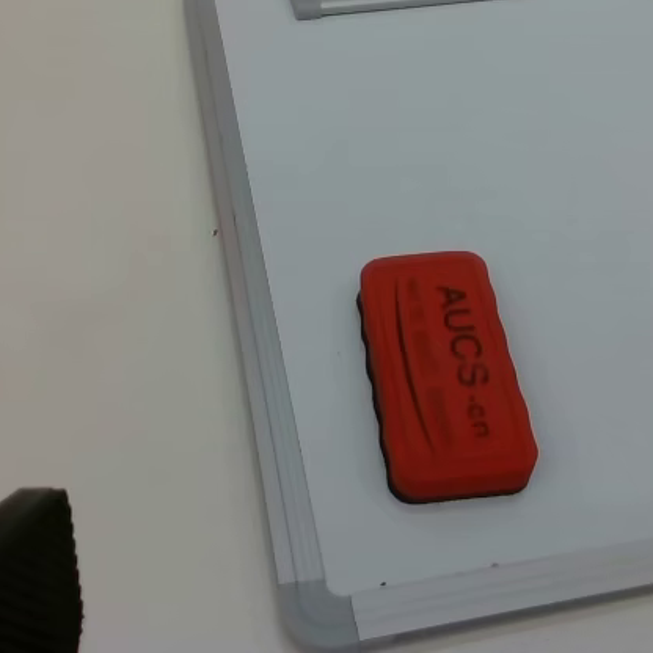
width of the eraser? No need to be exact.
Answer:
Somewhere near 59 mm.
